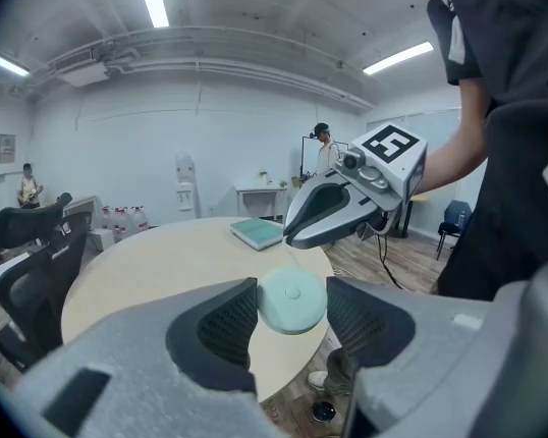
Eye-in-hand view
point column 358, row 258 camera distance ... 1.82 meters
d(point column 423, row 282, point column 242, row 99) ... 3.93 meters
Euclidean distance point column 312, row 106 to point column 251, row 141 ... 1.68 meters
